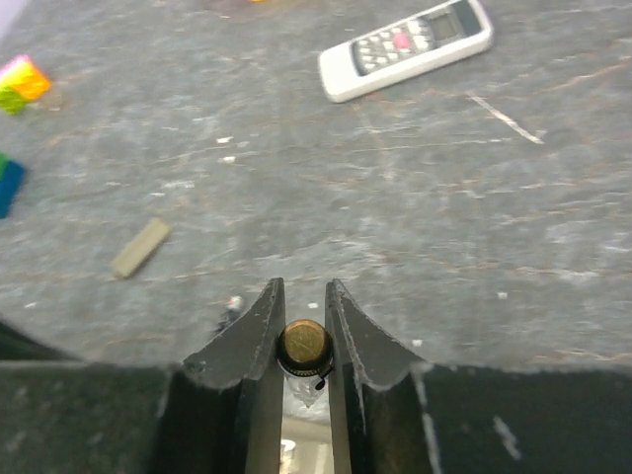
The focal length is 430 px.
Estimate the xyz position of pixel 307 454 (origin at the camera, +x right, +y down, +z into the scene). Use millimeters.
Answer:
(-5, 128, 249)

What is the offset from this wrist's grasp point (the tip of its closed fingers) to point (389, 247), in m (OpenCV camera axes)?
(0.053, -0.010, 0.140)

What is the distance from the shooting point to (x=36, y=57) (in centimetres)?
57.7

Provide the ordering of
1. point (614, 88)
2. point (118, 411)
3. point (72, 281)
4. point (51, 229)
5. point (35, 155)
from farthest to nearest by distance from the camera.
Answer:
point (35, 155) → point (51, 229) → point (72, 281) → point (614, 88) → point (118, 411)

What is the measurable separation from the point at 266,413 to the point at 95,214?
0.387m

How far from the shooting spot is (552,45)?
12.43 inches

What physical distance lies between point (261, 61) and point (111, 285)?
25.0 centimetres

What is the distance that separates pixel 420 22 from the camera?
1.136 ft

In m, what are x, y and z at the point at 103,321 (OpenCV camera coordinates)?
(-0.172, 0.068, 0.341)

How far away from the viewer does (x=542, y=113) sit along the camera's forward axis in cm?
29.5

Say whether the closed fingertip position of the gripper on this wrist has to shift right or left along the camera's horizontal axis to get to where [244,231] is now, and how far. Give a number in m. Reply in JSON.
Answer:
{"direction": "left", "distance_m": 0.053}

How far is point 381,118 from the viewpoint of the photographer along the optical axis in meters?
0.338

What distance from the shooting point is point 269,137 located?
14.49 inches

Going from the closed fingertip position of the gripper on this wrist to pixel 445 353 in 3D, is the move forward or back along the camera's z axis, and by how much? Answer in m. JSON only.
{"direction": "forward", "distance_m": 0.100}

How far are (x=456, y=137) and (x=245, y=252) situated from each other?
0.580 ft

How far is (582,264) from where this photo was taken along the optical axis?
0.807 feet

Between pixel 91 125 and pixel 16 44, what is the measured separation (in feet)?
0.957

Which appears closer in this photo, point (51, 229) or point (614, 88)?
point (614, 88)

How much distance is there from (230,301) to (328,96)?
19.2cm

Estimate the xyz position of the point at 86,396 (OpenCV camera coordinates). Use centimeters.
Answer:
(-1.8, 1.2, 3.2)

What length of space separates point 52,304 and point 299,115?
0.889ft

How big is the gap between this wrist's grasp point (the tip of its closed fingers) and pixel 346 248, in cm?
15.2

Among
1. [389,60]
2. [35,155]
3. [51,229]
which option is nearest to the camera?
[389,60]

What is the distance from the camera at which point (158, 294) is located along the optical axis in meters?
0.335

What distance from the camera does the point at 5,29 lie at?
2.139 ft

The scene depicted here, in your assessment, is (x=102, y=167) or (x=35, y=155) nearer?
(x=102, y=167)
